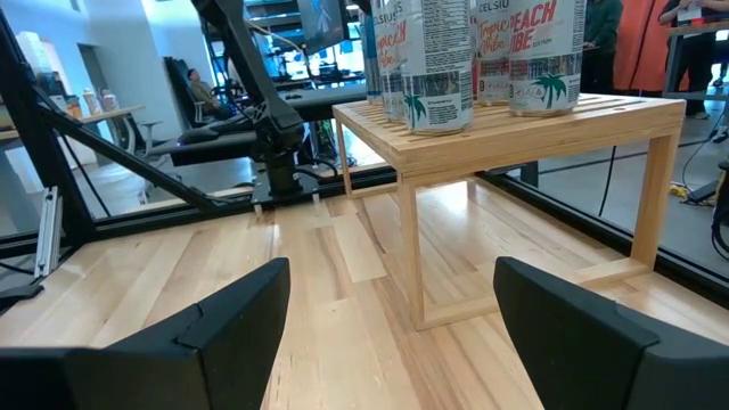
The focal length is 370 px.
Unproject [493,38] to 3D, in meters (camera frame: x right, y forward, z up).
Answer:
(0.137, 0.374, 0.173)

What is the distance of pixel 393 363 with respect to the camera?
0.997ft

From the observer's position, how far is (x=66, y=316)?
43.5 cm

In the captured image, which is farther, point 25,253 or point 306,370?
point 25,253

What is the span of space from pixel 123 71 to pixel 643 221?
509.5 cm

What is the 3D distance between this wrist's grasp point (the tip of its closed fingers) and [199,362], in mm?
63

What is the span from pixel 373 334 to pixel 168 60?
4.771 m

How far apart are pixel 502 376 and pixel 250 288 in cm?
26.2

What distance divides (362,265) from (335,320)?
10.3 centimetres

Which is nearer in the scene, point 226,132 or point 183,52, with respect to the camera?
point 226,132

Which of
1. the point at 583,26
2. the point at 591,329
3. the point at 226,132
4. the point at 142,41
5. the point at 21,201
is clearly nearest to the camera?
the point at 591,329

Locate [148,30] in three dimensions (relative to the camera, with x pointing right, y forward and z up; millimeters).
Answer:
(-2390, 4124, 2000)

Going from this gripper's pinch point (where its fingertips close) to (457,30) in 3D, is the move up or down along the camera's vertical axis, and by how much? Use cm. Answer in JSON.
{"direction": "up", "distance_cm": 14.9}

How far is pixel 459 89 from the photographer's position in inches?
11.21

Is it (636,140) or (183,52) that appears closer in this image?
(636,140)

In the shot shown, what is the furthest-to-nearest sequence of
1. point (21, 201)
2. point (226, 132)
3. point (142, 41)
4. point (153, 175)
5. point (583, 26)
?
point (142, 41) → point (21, 201) → point (226, 132) → point (153, 175) → point (583, 26)

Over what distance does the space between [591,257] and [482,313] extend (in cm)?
15.7

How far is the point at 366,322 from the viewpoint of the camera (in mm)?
356

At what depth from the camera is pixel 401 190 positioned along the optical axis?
0.957ft

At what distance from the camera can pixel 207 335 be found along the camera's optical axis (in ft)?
0.203

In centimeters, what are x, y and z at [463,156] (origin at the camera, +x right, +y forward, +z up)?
(7.9, 28.2, 3.9)

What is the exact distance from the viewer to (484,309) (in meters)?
0.344

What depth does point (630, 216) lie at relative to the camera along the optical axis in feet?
7.406

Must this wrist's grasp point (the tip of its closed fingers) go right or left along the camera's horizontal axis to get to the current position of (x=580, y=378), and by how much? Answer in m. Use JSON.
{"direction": "right", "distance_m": 0.032}

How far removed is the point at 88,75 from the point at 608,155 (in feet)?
17.524

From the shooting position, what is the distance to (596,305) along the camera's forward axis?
0.072 metres

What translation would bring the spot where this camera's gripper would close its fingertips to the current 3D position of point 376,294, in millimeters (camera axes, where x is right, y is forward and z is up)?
(7, 288, -76)
